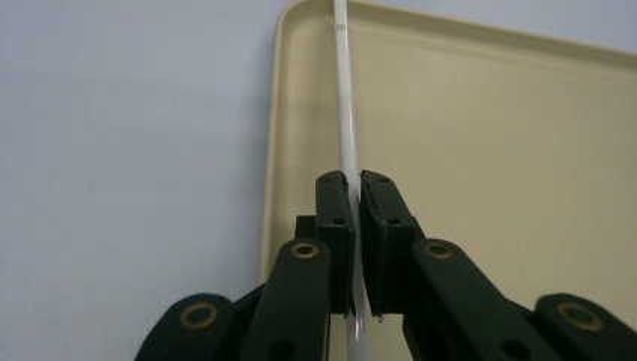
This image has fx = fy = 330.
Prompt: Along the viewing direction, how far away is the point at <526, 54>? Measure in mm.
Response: Roughly 215 mm.

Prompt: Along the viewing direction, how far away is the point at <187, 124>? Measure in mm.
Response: Roughly 140 mm.

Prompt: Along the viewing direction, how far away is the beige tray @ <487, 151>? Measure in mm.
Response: Roughly 167 mm.

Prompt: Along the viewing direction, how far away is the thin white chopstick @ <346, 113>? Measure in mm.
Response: Roughly 128 mm.

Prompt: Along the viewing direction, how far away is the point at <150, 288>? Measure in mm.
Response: Roughly 106 mm.

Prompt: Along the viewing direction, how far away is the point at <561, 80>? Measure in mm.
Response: Roughly 212 mm.

